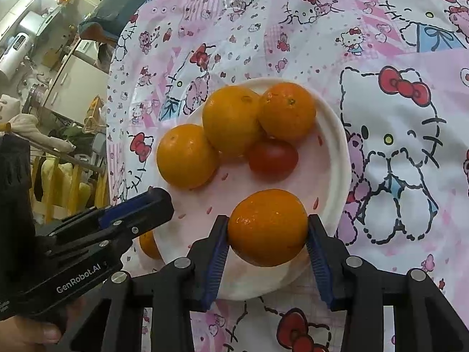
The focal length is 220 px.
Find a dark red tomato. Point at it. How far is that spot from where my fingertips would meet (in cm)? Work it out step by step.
Where the fingertips would meet: pixel (268, 226), depth ≈ 12.9 cm
Dark red tomato: pixel (272, 158), depth ≈ 16.7 cm
Forward = object depth - fingertip depth = 16.7 - 12.9 = 3.8 cm
Right of the fingertips ≈ 0.3 cm
Down from the fingertips ≈ -4.2 cm
Straight-line distance = √(forward² + right² + down²) = √(3.8² + 0.3² + (-4.2)²) = 5.7 cm
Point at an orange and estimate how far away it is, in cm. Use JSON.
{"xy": [268, 223], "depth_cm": 9.8}
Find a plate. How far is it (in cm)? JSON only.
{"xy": [320, 179], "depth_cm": 15.8}
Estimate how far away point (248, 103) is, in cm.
17.0
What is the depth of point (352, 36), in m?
0.17
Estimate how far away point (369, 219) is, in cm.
12.9
